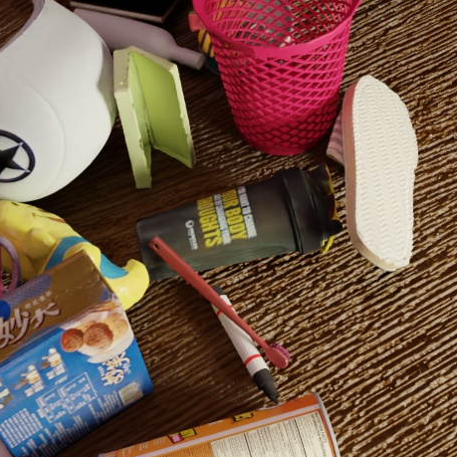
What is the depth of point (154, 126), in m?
1.03
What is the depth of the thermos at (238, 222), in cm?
101.3
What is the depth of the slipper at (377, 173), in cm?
102.0
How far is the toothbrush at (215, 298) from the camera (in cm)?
95.9
